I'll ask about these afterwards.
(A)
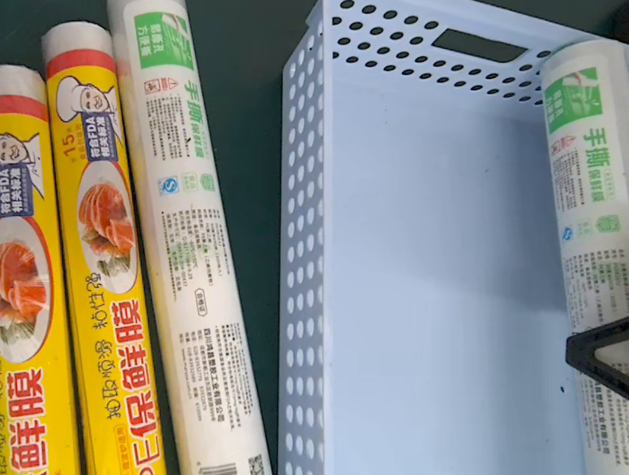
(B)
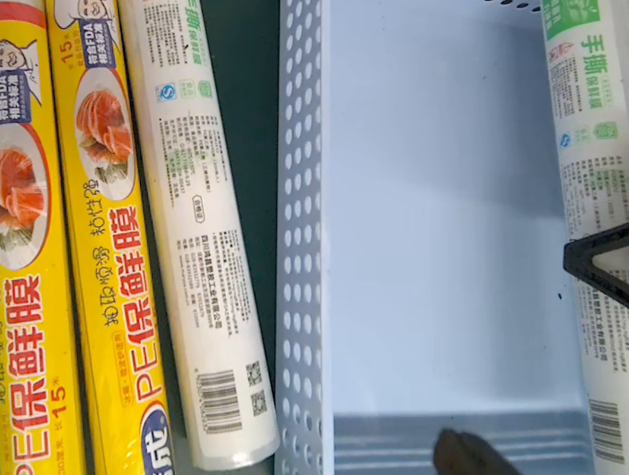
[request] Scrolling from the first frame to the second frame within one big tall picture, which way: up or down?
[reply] down
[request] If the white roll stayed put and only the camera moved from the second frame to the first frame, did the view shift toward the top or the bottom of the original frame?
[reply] the top
